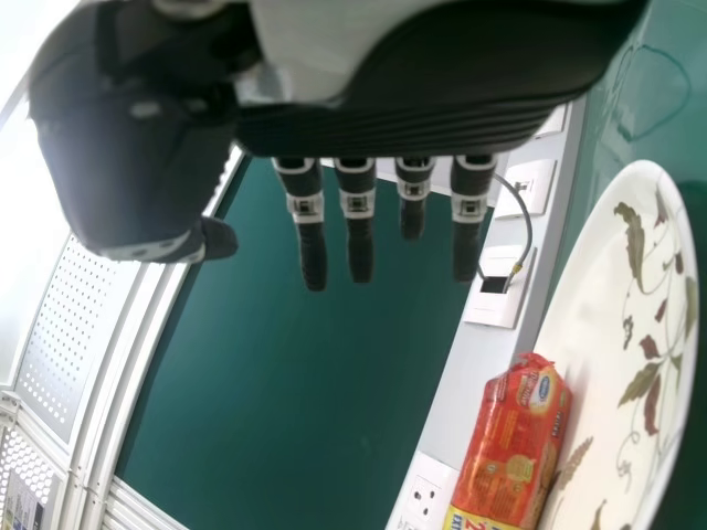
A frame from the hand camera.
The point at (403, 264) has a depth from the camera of 660 mm.
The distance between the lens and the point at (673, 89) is 229 mm.
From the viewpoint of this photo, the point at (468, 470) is 201 mm away.
